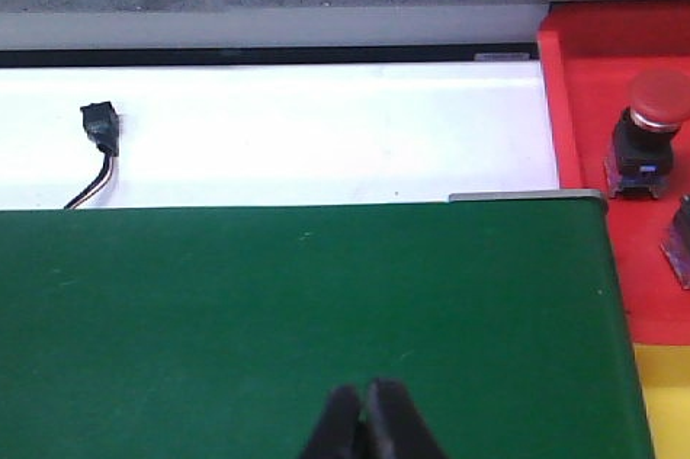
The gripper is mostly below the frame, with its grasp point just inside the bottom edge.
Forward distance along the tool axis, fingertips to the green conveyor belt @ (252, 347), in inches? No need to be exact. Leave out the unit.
7
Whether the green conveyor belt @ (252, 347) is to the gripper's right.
No
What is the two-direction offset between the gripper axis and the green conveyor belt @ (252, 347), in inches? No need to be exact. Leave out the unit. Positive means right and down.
[-2, 3]
